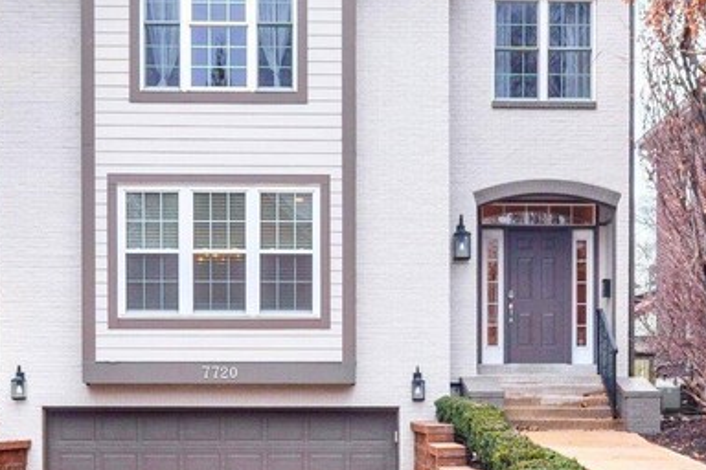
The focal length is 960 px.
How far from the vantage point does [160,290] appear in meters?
12.0

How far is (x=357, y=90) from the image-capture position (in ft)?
40.4

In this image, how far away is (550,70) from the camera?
1330cm

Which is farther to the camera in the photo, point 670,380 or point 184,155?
point 670,380

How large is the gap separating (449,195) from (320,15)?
294 cm

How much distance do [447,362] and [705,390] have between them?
332cm

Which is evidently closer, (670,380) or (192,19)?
(192,19)

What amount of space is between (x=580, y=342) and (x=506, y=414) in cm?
186

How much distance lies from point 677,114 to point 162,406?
301 inches

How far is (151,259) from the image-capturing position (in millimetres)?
11937

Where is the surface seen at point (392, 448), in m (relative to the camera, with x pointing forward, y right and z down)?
(12.51, 0.50, 2.74)

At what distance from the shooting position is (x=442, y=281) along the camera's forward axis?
492 inches

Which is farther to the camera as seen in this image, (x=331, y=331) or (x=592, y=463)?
(x=331, y=331)

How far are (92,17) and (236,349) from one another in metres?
4.53

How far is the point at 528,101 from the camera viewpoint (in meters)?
13.1

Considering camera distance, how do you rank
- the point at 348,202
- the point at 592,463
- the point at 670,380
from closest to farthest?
the point at 592,463 < the point at 348,202 < the point at 670,380

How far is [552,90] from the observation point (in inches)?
525

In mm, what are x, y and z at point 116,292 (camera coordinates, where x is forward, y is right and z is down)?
(11842, -2937, 719)

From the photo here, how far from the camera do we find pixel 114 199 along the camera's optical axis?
1181cm

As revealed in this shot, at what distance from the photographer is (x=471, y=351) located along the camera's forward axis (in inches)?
518

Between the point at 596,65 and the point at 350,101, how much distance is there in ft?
12.1

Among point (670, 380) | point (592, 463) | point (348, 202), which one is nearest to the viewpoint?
point (592, 463)

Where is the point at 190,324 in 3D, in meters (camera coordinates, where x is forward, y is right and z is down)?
(11.92, -2.03, 1.11)
